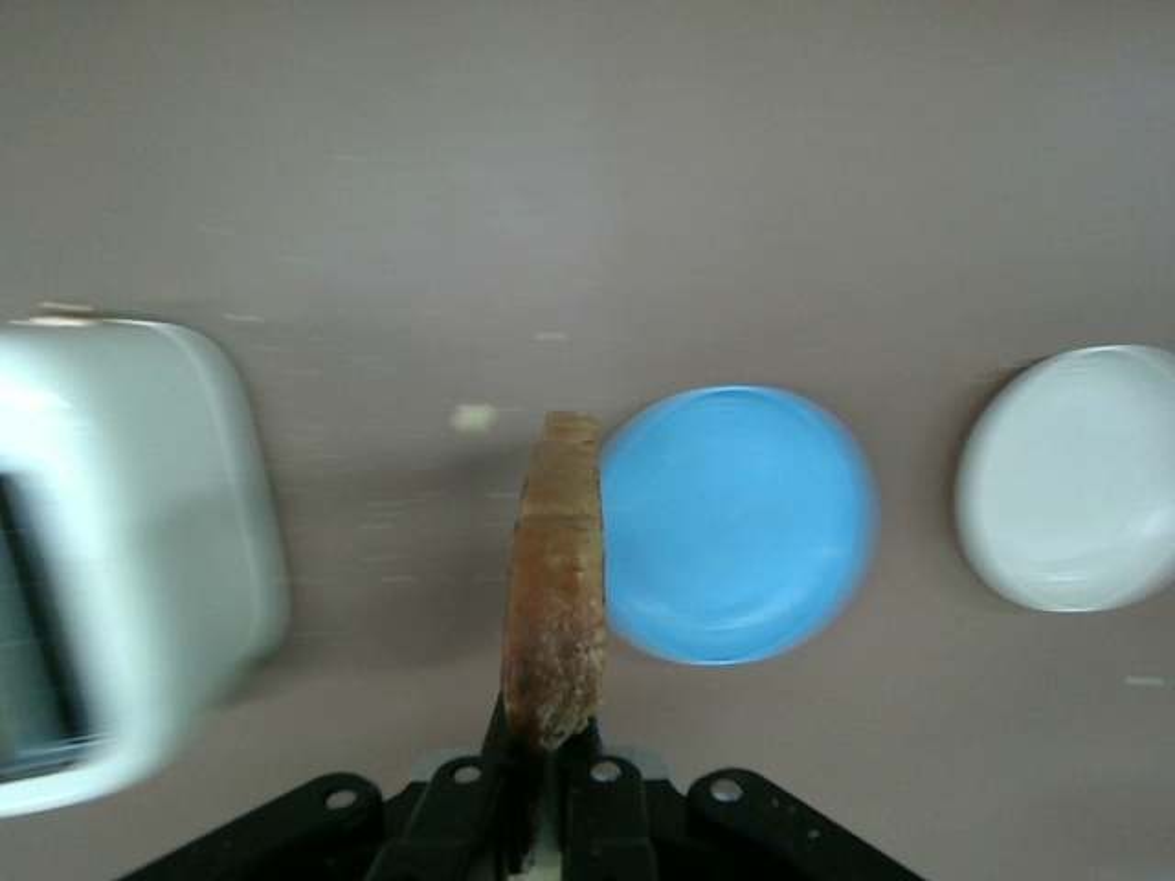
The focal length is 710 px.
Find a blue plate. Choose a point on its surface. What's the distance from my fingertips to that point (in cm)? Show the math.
Where the fingertips would meet: at (548, 717), depth ≈ 16.4 cm
Blue plate: at (740, 524), depth ≈ 50.8 cm
Forward = object depth - fingertip depth = 50.8 - 16.4 = 34.4 cm
Right of the fingertips ≈ 11.6 cm
Down from the fingertips ≈ -0.8 cm
Distance = √(forward² + right² + down²) = √(34.4² + 11.6² + (-0.8)²) = 36.3 cm
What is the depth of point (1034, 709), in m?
0.569
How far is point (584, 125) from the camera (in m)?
0.452
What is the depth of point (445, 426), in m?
0.476
